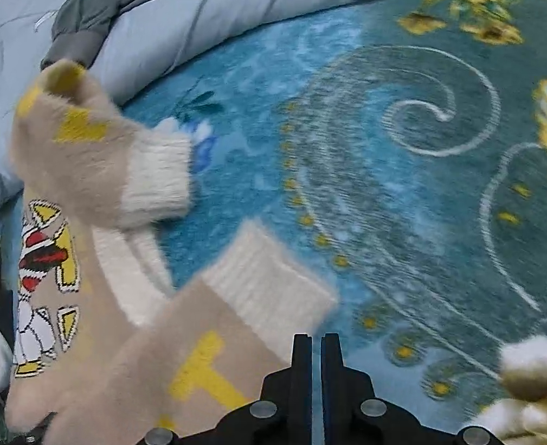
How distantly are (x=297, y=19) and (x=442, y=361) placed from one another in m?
0.28

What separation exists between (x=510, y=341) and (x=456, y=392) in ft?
0.13

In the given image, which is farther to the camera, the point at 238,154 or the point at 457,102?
the point at 238,154

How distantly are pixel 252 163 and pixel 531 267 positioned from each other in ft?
0.63

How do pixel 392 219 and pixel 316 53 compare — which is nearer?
pixel 392 219

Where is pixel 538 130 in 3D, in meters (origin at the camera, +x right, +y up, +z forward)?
(0.158, 0.062, 0.148)

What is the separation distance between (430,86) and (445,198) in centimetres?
7.9

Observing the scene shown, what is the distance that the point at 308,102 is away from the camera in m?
0.22

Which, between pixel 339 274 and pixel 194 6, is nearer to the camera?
pixel 339 274

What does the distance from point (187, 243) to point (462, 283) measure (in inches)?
7.44

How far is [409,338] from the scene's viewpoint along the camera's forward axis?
0.16m

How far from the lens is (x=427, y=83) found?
188 millimetres

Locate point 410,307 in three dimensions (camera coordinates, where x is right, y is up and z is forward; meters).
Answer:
(0.074, -0.046, 0.165)

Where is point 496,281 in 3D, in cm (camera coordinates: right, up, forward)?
(11.8, -3.0, 14.5)

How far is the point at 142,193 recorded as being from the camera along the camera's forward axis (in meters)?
0.23

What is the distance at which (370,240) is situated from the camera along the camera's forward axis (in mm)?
185

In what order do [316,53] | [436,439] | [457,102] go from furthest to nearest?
1. [316,53]
2. [457,102]
3. [436,439]

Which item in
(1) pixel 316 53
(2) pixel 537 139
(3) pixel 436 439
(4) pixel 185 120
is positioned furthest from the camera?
(4) pixel 185 120

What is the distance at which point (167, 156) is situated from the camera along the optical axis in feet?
0.79

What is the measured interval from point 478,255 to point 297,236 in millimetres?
109

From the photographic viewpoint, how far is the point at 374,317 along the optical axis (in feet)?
0.57

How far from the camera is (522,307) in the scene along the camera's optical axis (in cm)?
13.4

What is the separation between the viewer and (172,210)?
0.795 ft
